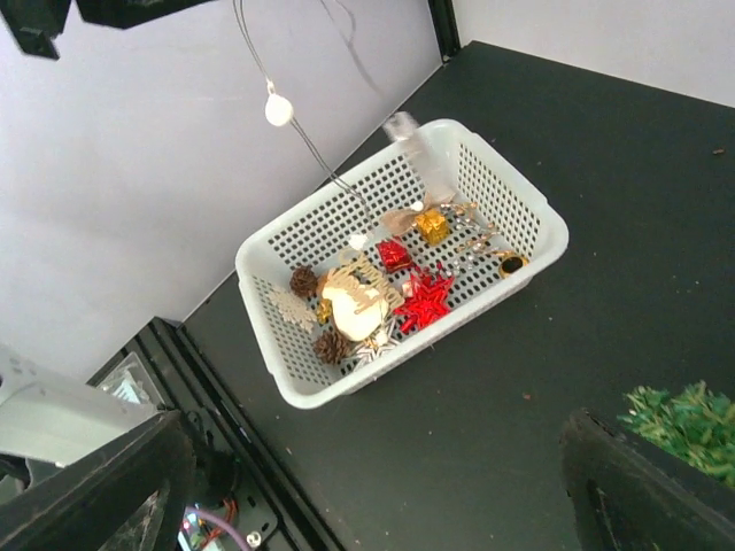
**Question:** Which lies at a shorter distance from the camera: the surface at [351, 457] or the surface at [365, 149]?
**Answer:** The surface at [351, 457]

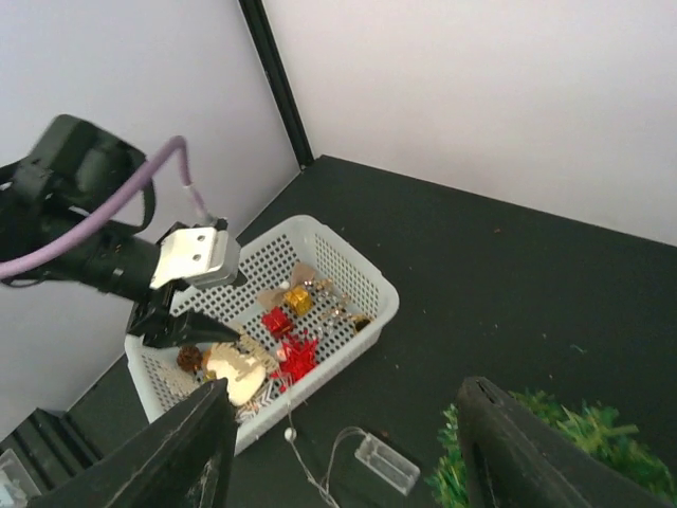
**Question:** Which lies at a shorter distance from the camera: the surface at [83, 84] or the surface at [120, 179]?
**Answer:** The surface at [120, 179]

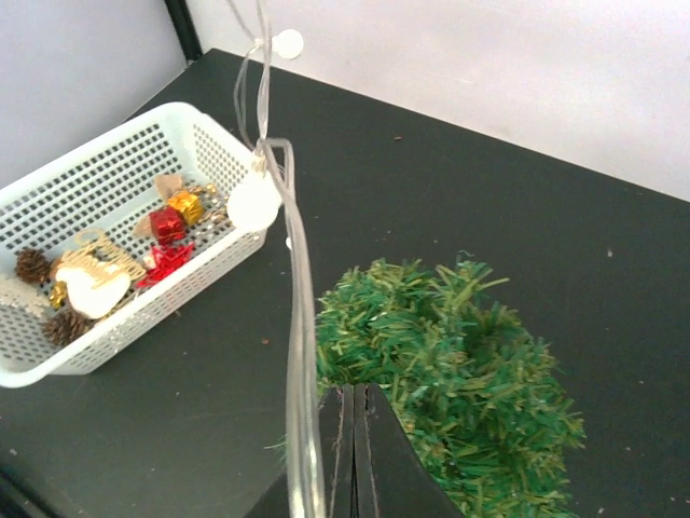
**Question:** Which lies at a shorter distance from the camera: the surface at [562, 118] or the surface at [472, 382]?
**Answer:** The surface at [472, 382]

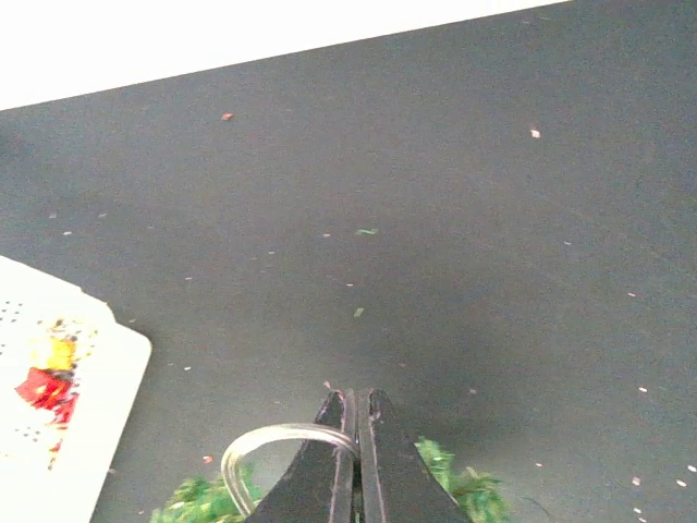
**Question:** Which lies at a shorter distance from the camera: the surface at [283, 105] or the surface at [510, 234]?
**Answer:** The surface at [510, 234]

